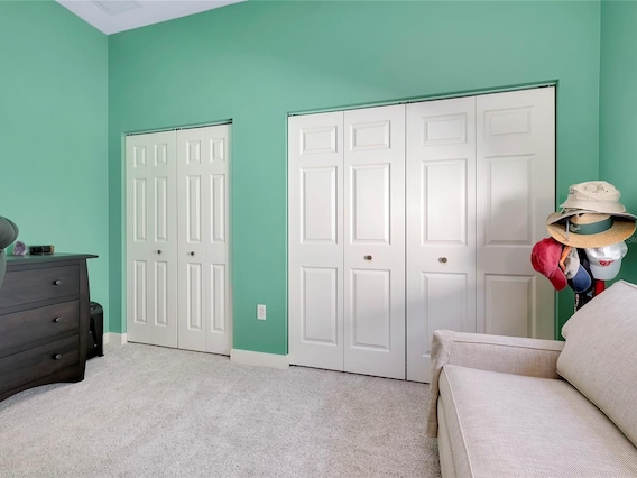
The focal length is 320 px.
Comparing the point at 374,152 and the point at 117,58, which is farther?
the point at 117,58

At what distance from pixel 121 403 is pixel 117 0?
2958mm

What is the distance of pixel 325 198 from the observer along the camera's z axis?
2.41m

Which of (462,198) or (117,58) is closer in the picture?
(462,198)

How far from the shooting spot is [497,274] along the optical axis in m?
2.12

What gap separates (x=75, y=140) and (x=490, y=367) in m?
3.39

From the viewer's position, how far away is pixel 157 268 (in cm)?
288

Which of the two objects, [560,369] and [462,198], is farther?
[462,198]

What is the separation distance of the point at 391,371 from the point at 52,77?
136 inches

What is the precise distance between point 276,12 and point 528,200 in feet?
7.38

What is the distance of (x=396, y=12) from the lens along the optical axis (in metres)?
2.23

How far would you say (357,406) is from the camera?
189 cm

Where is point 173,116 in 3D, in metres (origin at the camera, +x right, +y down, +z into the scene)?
(-1.26, -1.06, 2.74)

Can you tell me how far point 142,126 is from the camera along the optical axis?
2842 mm

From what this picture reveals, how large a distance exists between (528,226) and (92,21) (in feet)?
12.7

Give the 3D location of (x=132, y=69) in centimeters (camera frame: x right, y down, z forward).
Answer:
(-169, -154, 287)

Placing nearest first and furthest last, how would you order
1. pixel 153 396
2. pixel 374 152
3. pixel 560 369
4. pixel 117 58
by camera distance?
pixel 560 369, pixel 153 396, pixel 374 152, pixel 117 58

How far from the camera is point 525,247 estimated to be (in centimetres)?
207

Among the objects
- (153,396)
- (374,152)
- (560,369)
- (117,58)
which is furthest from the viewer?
(117,58)

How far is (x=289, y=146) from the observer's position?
8.12 feet

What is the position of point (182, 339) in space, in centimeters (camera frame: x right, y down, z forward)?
(-121, 89, 280)

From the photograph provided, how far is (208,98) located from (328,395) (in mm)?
2432

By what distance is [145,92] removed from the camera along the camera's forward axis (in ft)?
9.30
